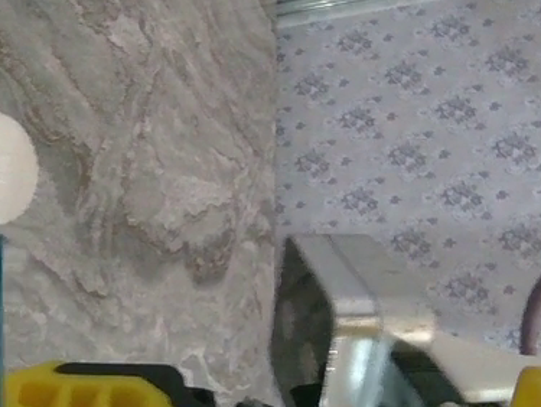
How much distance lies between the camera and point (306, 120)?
0.825 metres

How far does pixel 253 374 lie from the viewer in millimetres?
643

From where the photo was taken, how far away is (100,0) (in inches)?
15.64

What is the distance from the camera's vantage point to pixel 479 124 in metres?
0.746

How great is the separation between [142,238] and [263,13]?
41.9 cm

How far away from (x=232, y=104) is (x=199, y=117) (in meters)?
0.087

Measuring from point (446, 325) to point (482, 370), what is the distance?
0.636 meters

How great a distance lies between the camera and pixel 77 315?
36.0cm

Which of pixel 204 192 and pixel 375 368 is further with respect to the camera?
pixel 204 192

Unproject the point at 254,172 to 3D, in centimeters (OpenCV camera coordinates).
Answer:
(-2.0, -3.7, 67.9)

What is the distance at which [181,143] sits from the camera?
506mm

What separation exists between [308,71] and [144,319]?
51.8 centimetres

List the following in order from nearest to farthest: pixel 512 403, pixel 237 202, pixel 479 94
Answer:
pixel 512 403, pixel 237 202, pixel 479 94

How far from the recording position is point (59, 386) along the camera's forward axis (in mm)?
154

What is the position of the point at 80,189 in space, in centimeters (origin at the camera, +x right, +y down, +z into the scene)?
(-12.7, -0.9, 36.8)

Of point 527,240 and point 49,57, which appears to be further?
point 527,240

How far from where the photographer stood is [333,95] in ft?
2.685

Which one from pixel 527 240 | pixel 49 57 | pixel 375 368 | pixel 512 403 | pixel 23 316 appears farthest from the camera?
pixel 527 240

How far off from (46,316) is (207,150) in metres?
0.264

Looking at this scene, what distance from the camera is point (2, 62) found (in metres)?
0.305

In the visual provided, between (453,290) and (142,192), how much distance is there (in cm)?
44.7

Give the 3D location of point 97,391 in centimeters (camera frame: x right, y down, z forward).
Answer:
(-4.9, 5.3, 15.6)

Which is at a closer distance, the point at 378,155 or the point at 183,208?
the point at 183,208
